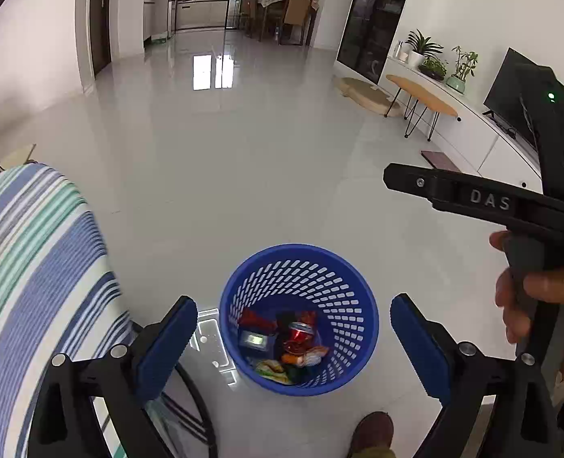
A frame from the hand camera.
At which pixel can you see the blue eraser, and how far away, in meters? There isn't a blue eraser in this view.
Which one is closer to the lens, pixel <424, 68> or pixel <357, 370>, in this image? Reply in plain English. pixel <357, 370>
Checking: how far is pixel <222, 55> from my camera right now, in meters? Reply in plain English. Depth: 2.18 m.
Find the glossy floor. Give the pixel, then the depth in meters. <208, 72>, 1.75 m
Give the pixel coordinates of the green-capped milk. This photo doesn't show any green-capped milk.
